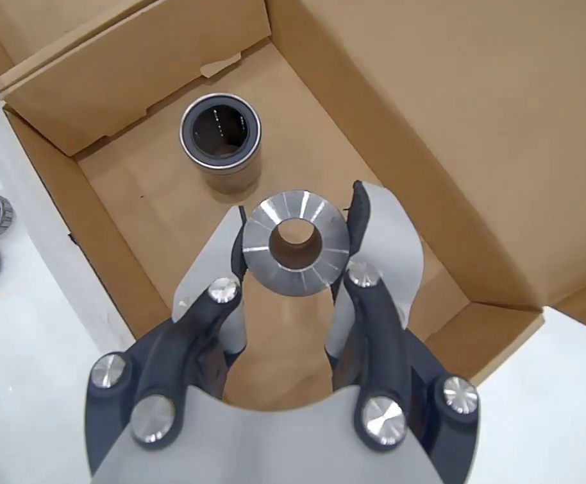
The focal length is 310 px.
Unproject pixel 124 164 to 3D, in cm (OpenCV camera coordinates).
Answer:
(-14.1, -6.3, 24.2)

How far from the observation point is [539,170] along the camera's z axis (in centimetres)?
17.0

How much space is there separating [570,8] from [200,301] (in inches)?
8.93

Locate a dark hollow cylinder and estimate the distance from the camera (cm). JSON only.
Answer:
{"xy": [220, 137], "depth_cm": 21.1}

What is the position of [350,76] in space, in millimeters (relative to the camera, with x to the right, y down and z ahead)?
(39, -114, 202)

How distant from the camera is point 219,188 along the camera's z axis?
0.232 metres

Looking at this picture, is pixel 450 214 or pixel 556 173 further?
pixel 450 214

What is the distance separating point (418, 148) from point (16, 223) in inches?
12.48

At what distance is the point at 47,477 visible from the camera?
22.9 cm

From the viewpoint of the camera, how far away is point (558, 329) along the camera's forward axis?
0.268m

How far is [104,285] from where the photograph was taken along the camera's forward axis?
171 millimetres

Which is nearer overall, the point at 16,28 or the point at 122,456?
the point at 122,456

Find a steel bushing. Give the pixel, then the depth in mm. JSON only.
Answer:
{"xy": [293, 250], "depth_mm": 123}

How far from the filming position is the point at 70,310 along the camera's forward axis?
23.8 cm

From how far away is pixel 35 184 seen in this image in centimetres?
16.5

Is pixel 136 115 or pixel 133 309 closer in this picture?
pixel 133 309

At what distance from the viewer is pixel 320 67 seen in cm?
22.1

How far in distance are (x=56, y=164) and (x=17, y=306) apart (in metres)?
0.123

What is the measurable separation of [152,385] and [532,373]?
0.314m
